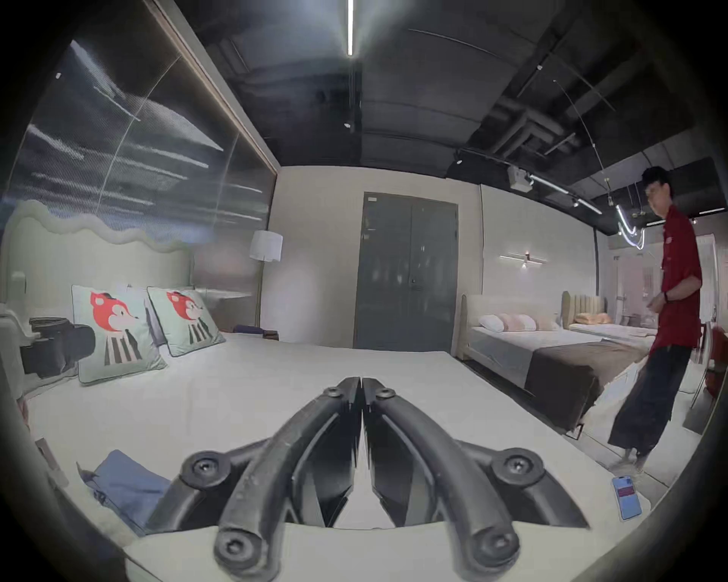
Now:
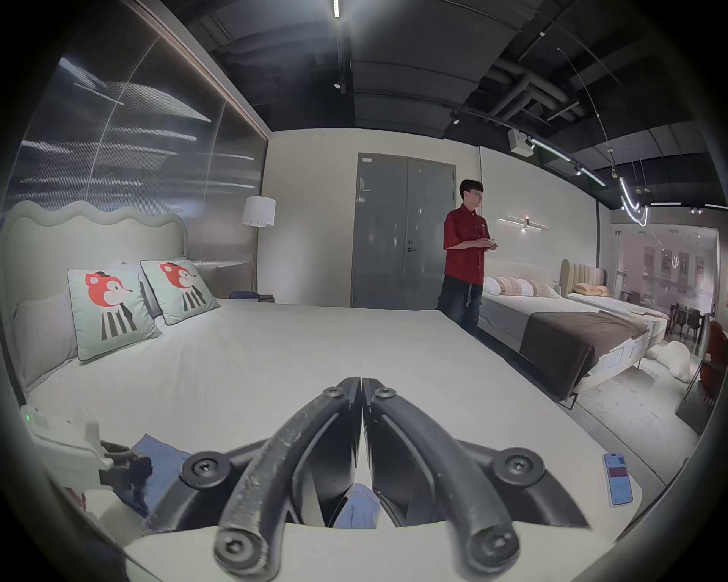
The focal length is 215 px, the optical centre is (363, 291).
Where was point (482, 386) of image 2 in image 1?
[494, 427]
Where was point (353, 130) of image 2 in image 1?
[360, 169]
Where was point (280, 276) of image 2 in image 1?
[285, 312]
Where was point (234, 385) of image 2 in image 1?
[248, 429]
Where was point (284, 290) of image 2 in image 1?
[288, 327]
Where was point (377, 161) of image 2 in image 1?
[382, 200]
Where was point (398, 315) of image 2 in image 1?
[406, 356]
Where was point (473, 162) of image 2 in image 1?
[475, 200]
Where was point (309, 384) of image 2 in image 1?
hidden
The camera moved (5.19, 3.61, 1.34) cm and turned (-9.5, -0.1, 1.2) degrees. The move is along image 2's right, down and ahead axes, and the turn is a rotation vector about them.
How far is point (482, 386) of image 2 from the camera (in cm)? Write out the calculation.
Match in image 1: (494, 427)
Lens distortion: too large to triangulate
Estimated depth: about 52.0 cm
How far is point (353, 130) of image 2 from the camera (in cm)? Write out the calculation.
Match in image 1: (360, 169)
Lens distortion: too large to triangulate
Estimated depth: about 256.9 cm
